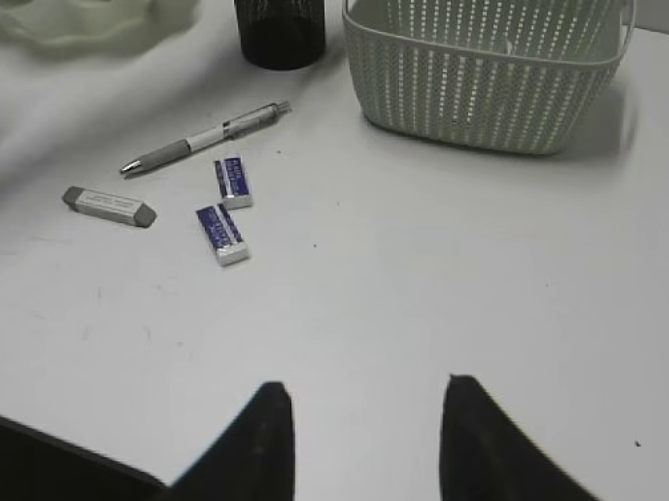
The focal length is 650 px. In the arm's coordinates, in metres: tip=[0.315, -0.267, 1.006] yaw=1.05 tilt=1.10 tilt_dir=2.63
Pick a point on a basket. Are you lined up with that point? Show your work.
Basket: at (486, 73)
Going straight down, the gripper lands: below the picture
Gap right in the picture ≈ 0.083 m
Gap up in the picture ≈ 0.345 m
Picture right, in the arm's axes = (cos(yaw), sin(yaw)) = (cos(1.05), sin(1.05)) = (0.498, 0.867)
Picture up, in the arm's axes = (-sin(yaw), cos(yaw)) = (-0.867, 0.498)
Move = gap right × picture right + gap up × picture up = 0.083 × (0.498, 0.867) + 0.345 × (-0.867, 0.498) = (-0.258, 0.244) m
Goal = tip + move = (0.315, -0.267) + (-0.258, 0.244) = (0.057, -0.023) m
Distance to move = √((-0.258)² + 0.244²) = 0.355 m
Lined up (within 0.02 m)? 0.355 ≥ 0.02, so no
